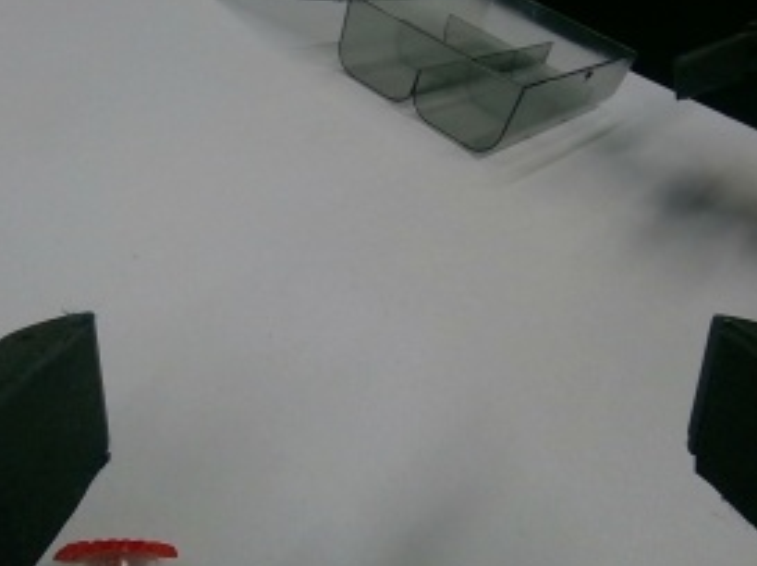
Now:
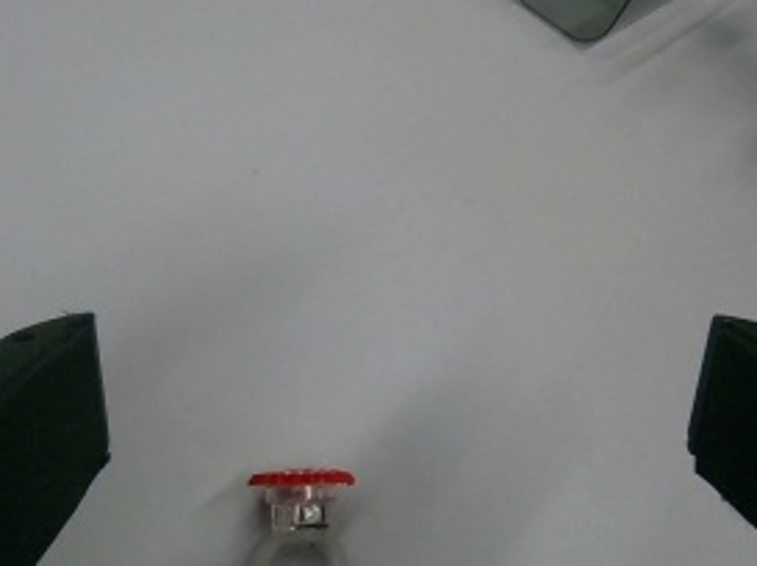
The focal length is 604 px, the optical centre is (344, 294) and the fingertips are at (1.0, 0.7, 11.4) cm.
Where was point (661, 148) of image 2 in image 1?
[554, 239]
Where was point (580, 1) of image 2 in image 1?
[479, 119]
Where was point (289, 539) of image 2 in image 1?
out of view
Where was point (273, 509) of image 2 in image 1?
out of view
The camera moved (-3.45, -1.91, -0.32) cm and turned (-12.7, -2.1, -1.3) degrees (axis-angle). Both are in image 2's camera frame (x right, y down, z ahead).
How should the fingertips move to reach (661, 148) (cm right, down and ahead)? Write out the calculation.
Same point in image 1: (554, 239)
Lens distortion: small
Without the rotation = (554, 239) rotated by (12.7, 2.1, 1.3) degrees = (592, 103)
Disparity in x = 592 − 661 = -69 px
Pixels from centre = 592 − 344 = 248 px
Depth = (focal length × move right − pixels from centre × move ahead) ÷ disparity = (604 × (-3.45) − 248 × (-0.32)) ÷ (-69) = (-2083.8 − (-79.36)) ÷ (-69) = -2004.44 ÷ (-69) = 29.0 cm
Right of the camera ≈ 15.4 cm
Down from the camera ≈ -7.1 cm
Offset = (right, down, depth) − fingertips = (15.4, -7.1, 29.0) − (1.0, 0.7, 11.4) = (14.4, -7.8, 17.6) cm
Is that point where the fingertips would close? no
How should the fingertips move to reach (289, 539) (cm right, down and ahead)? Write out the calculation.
Same point in image 1: out of view, so can't triangulate
Estimated depth ≈ 13.8 cm
Right of the camera = (x − centre x) × depth ÷ focal length = (289 − 344) × 13.8 ÷ 604 = -1.3 cm
Down from the camera = (y − centre y) × depth ÷ focal length = (539 − 294) × 13.8 ÷ 604 = 5.6 cm
Offset = (right, down, depth) − fingertips = (-1.3, 5.6, 13.8) − (1.0, 0.7, 11.4) = (-2.3, 4.9, 2.4) cm
Is that point where the fingertips would close? no
